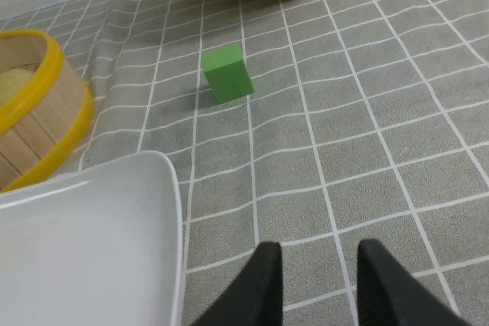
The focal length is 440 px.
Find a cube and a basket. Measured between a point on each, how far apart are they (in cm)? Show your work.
Cube: at (225, 68), depth ≈ 37.7 cm
Basket: at (34, 129), depth ≈ 36.3 cm
Gap across the image ≈ 16.4 cm
Depth gap = 37.7 - 36.3 = 1.4 cm
Distance = √(gap across the image² + depth gap²) = √(16.4² + 1.4²) = 16.5 cm
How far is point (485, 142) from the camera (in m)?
0.290
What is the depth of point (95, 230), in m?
0.304
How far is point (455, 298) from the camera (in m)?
0.221
